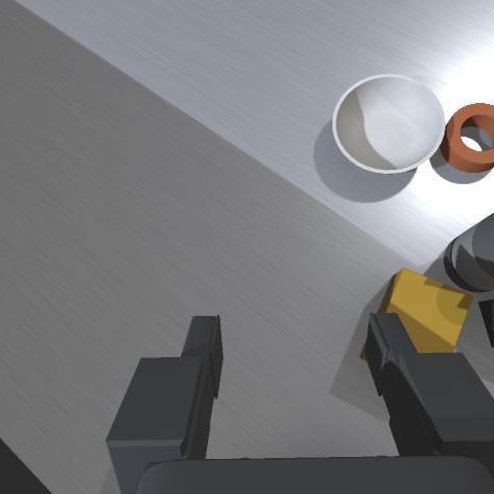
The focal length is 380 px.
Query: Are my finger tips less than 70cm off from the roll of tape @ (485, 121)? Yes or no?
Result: Yes
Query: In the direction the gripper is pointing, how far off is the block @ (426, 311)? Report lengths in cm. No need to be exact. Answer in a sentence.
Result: Along where the gripper points, the separation between its tips and the block @ (426, 311) is 8cm.
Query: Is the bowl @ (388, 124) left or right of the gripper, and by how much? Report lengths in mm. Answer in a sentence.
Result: Compared with the fingertips, the bowl @ (388, 124) sits off to the side by 95mm right.
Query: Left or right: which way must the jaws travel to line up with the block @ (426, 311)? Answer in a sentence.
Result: Relative to my fingers, the block @ (426, 311) is on my right.
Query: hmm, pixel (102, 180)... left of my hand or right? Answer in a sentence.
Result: To bring the tool in line with pixel (102, 180), nudge it left.
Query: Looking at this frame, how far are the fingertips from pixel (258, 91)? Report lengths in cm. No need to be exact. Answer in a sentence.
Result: The gap from the gripper tips to pixel (258, 91) is around 27cm.
